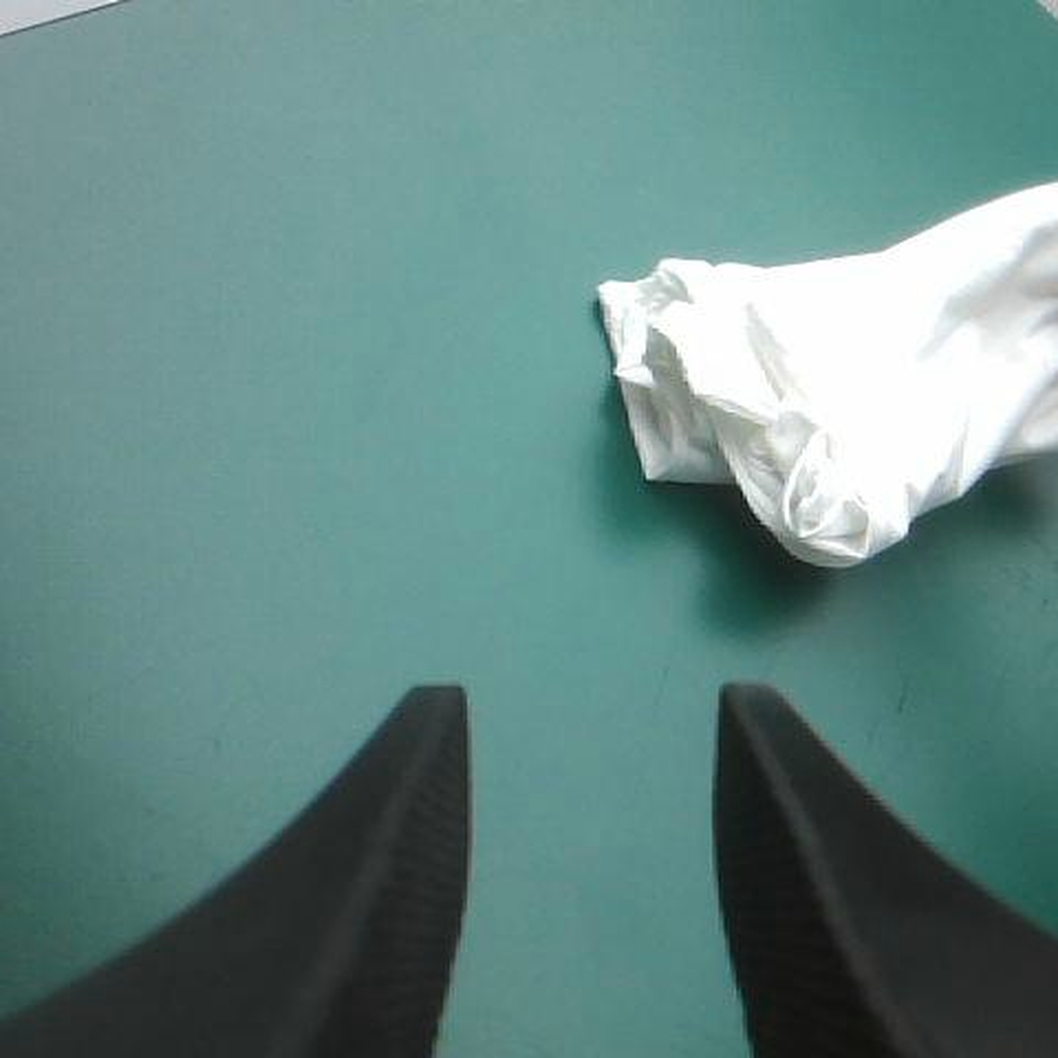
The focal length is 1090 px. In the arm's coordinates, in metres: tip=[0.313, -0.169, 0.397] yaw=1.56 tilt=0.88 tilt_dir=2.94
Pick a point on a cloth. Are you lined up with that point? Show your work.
Cloth: at (851, 386)
Where the gripper would land if lowered straight down: (404, 980)
Gap right in the image ≈ 0.175 m
Gap up in the image ≈ 0.230 m
Image right, in the arm's axes = (cos(yaw), sin(yaw)) = (cos(1.56), sin(1.56)) = (0.011, 1.000)
Image up, in the arm's axes = (-sin(yaw), cos(yaw)) = (-1.000, 0.011)
Move = gap right * image right + gap up * image up = 0.175 * (0.011, 1.000) + 0.230 * (-1.000, 0.011) = (-0.228, 0.178) m
Goal = tip + move = (0.313, -0.169) + (-0.228, 0.178) = (0.085, 0.009) m
Length of the move = sqrt((-0.228)^2 + 0.178^2) = 0.289 m
Lined up (within 0.02 m)? 0.289 >= 0.02, so no
